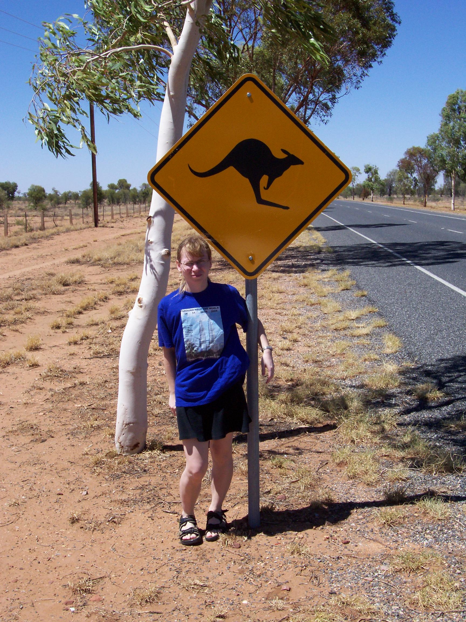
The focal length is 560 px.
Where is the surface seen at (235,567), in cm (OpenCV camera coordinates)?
(1, 130, 285)

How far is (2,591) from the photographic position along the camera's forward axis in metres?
2.78

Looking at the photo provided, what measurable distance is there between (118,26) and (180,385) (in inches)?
139

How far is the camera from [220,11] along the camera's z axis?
6.56m

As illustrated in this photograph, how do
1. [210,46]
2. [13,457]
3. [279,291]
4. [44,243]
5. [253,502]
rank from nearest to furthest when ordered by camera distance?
[253,502]
[13,457]
[210,46]
[279,291]
[44,243]

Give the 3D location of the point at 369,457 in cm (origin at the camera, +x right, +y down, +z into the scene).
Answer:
(95, 102, 391)

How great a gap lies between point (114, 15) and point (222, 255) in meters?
3.32

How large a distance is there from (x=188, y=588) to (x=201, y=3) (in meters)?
3.94

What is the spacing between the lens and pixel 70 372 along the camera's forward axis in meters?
6.83

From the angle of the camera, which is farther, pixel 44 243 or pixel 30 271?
pixel 44 243

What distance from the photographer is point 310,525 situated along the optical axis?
3.22 metres

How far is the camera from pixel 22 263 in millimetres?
21938

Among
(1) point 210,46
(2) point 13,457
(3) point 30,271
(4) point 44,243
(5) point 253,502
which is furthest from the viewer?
(4) point 44,243

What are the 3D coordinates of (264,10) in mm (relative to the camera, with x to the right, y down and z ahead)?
(246, -2356, 4410)

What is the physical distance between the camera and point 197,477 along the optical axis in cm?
304

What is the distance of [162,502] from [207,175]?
2115 millimetres

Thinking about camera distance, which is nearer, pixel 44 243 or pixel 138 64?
pixel 138 64

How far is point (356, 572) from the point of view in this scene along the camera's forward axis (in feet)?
8.92

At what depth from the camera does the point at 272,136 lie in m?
2.83

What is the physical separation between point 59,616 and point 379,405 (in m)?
3.36

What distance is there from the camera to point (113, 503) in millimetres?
3654

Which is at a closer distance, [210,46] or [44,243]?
[210,46]

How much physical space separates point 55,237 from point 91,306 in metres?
22.7
